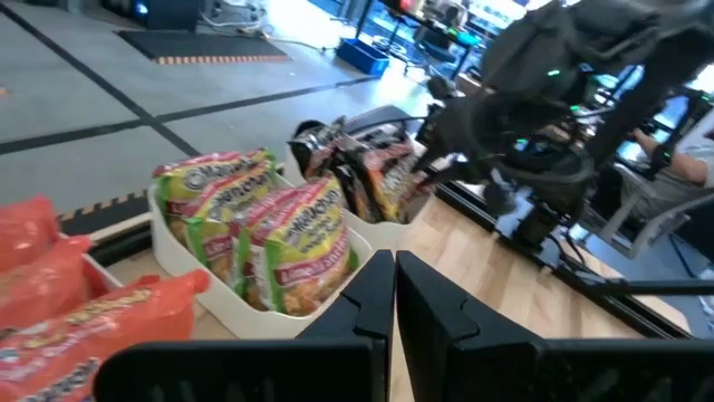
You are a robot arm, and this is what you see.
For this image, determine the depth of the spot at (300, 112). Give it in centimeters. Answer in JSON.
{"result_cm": 268}
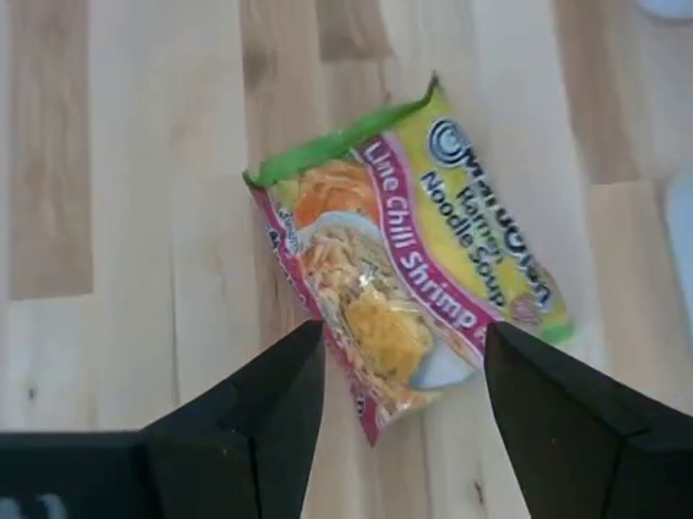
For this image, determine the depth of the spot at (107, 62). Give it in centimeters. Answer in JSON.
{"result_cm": 27}
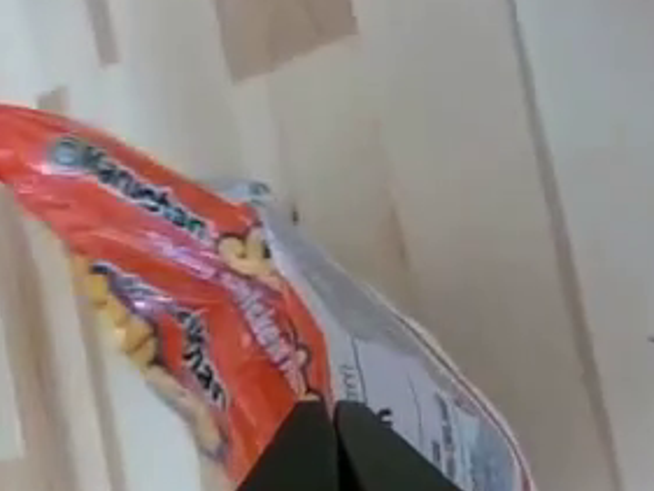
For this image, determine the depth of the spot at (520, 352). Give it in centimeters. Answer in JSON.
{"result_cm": 21}
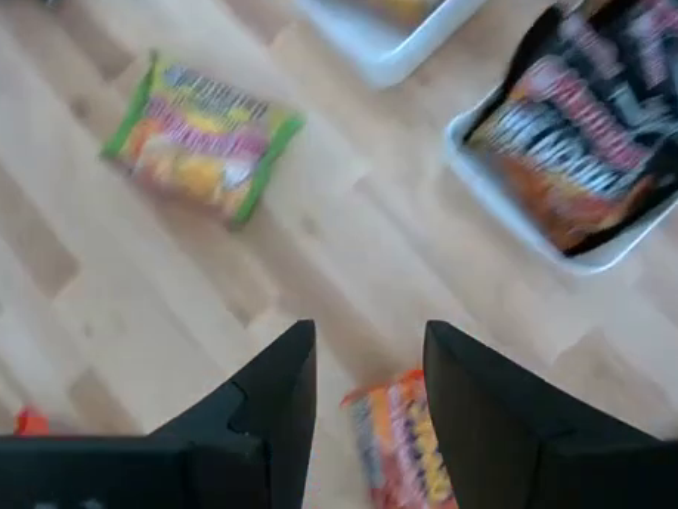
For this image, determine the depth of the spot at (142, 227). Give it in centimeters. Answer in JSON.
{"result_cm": 44}
